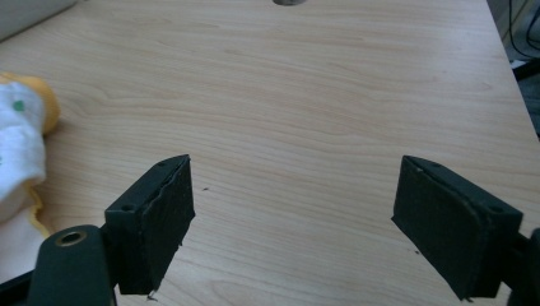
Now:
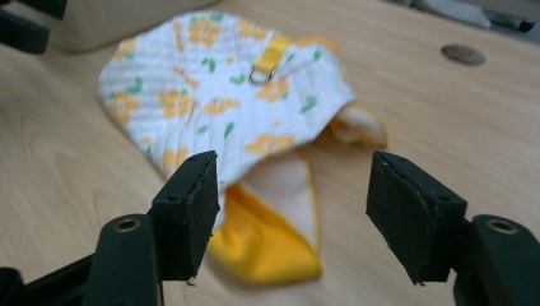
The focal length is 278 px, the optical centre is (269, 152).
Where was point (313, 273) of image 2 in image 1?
hidden
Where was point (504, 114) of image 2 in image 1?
[319, 30]
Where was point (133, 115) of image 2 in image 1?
out of view
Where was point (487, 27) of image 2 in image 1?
out of view
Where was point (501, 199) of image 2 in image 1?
[313, 84]
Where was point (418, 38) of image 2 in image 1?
out of view
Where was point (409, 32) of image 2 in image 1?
out of view
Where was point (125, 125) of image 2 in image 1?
out of view
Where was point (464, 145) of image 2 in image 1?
[288, 58]
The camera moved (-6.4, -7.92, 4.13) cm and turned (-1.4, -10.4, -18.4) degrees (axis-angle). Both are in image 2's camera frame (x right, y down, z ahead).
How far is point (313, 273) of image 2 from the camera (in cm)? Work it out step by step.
Same point in image 1: hidden, so can't triangulate
Depth by eye: about 16.1 cm
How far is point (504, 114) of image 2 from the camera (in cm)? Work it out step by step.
Same point in image 1: (319, 30)
Lens distortion: small
Corrected for the turn = (319, 30) rotated by (1.4, 10.4, 18.4) degrees = (414, 46)
Shift in x = 414 - 504 = -90 px
Pixels from centre = 414 - 269 = 145 px
Depth = (focal length * move right - pixels from centre * move ahead) / shift = (278 * (-6.4) - 145 * 4.13) / (-90) = (-1779.2 - 598.85) / (-90) = -2378.05 / (-90) = 26.4 cm
